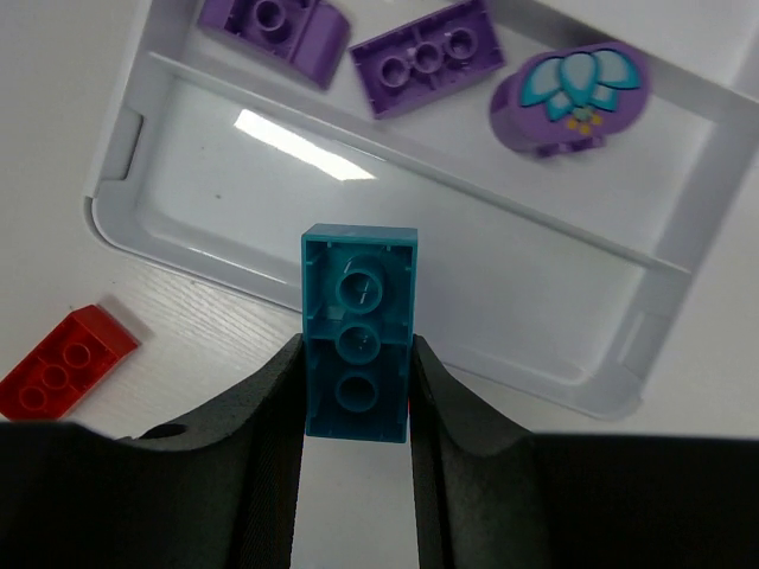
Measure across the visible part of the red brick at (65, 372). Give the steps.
Actual span: about 3.2 cm
Edges: (38, 343), (85, 393)
Span in the image = sqrt((85 - 38)^2 + (393 - 343)^2) = 69 px
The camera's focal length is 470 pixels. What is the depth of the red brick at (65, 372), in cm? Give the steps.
Distance = focal length * actual span / span in the image = 470 * 3.2 / 69 = 21.8 cm
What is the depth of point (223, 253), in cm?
23.5
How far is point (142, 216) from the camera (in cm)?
22.8
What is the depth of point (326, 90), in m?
0.22
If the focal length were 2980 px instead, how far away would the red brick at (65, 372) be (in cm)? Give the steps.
Distance = focal length * actual span / span in the image = 2980 * 3.2 / 69 = 138.2 cm
